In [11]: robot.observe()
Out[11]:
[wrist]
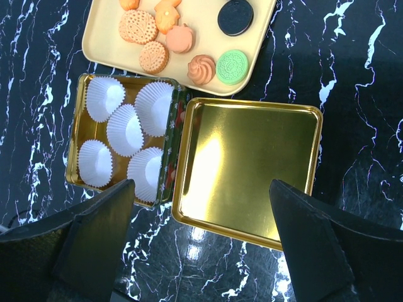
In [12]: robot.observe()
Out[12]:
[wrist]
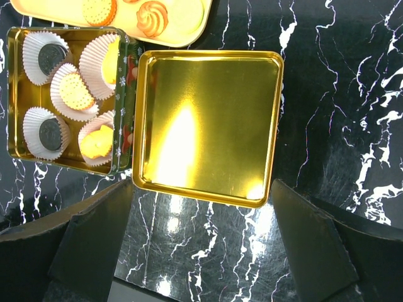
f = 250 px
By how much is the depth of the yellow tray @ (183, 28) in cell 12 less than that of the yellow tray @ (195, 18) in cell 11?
6.3 centimetres.
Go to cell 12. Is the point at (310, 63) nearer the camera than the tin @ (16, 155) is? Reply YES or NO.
YES.
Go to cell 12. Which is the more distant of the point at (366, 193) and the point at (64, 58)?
The point at (64, 58).
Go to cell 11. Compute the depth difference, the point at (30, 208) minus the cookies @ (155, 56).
12.7 centimetres.
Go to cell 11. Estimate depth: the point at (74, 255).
7.9 centimetres.
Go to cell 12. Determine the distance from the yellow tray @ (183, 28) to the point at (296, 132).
17.7 centimetres.
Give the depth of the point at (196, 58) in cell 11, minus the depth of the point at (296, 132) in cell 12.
6.3 centimetres.
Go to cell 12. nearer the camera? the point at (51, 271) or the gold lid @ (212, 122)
The point at (51, 271).
